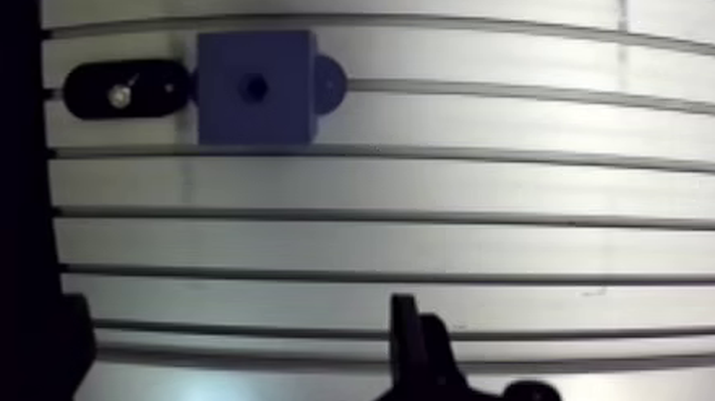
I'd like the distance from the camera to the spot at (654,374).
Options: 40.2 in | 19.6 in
19.6 in
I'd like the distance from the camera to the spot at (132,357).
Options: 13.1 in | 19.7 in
19.7 in
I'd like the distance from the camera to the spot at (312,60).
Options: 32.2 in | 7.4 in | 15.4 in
15.4 in
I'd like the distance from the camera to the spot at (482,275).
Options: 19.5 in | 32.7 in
19.5 in
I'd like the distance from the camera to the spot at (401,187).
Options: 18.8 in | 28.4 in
18.8 in
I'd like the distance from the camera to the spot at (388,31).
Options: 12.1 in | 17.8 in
17.8 in
